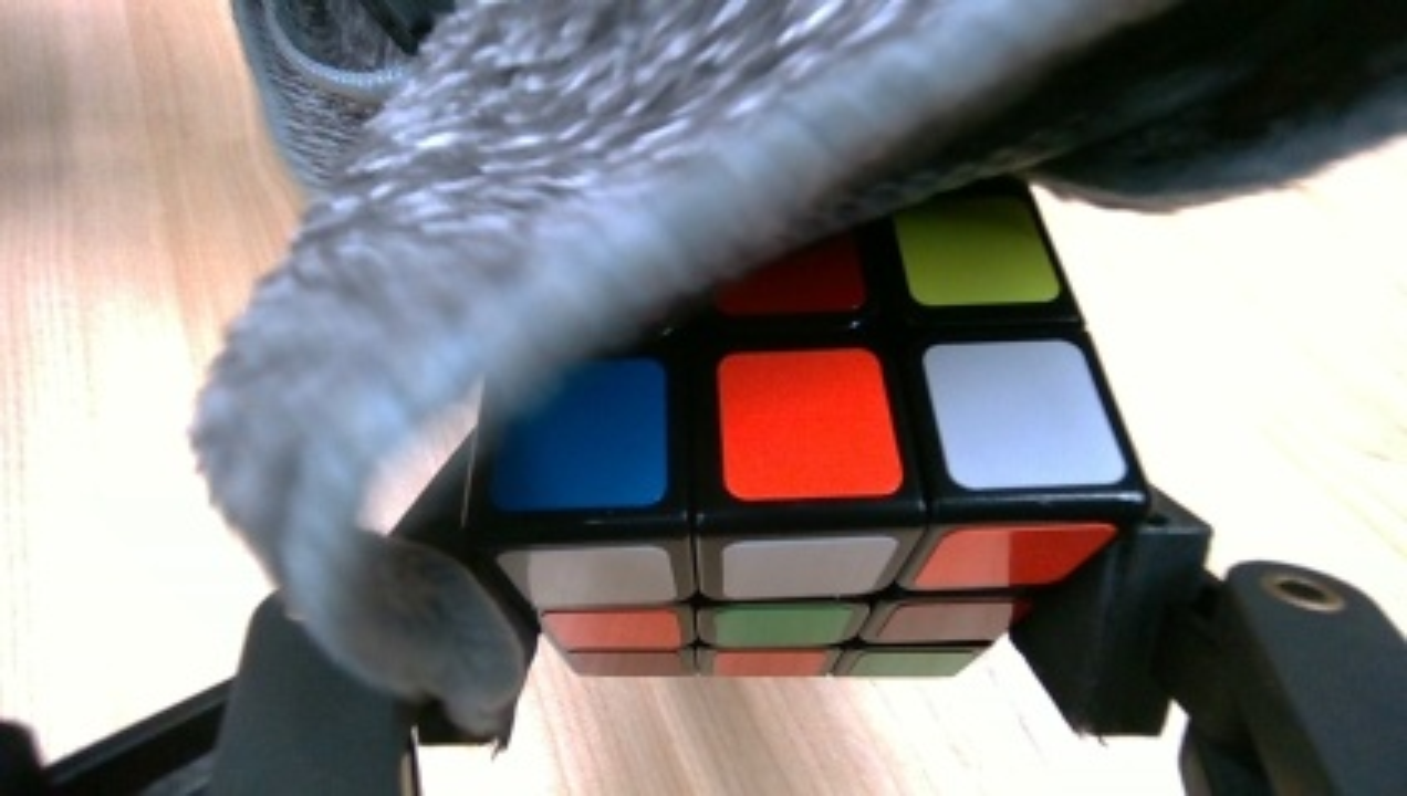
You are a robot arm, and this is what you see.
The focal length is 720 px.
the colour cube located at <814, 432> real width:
0.06 metres.
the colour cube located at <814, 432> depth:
0.07 metres.
